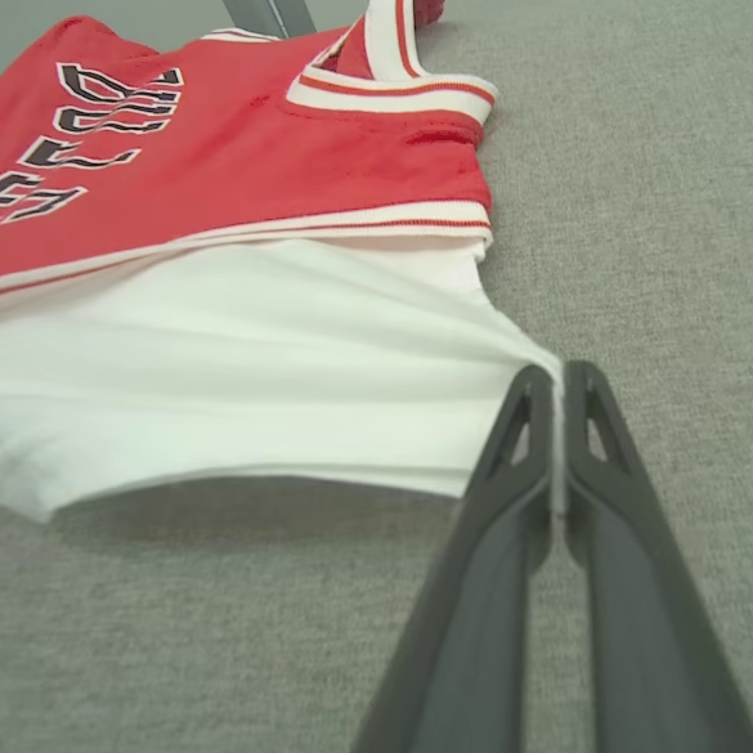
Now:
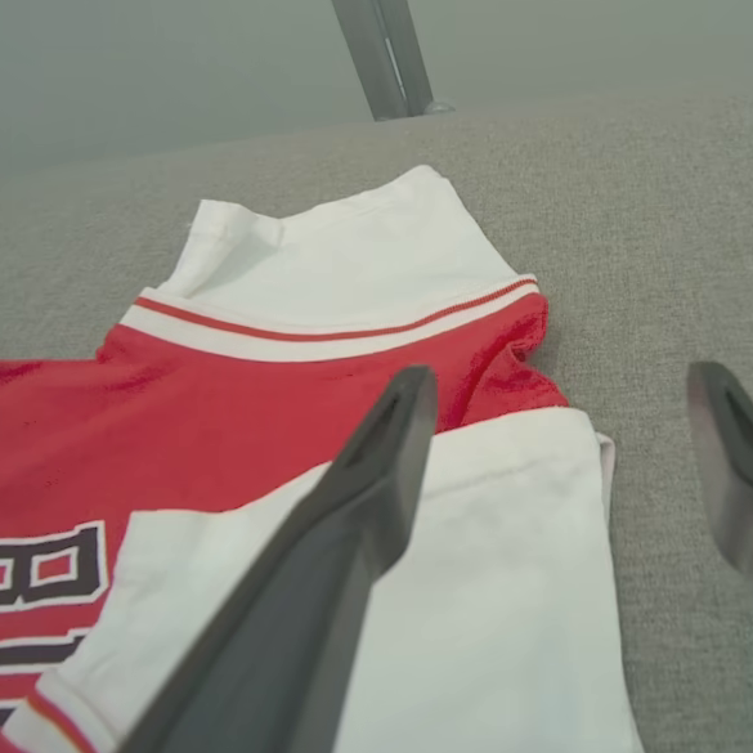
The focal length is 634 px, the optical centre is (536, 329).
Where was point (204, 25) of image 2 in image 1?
out of view
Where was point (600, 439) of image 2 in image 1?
moved
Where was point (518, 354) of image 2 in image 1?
moved
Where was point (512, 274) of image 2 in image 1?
moved
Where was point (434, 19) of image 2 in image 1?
out of view
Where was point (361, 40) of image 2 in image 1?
out of view
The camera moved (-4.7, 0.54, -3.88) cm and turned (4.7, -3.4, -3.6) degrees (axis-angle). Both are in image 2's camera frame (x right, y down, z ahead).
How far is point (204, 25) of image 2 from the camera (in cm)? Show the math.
Match in image 1: out of view, so can't triangulate
Estimated depth ≈ 60.4 cm
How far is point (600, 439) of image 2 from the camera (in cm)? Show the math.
Match in image 1: it moved, so can't triangulate
Estimated depth ≈ 19.2 cm
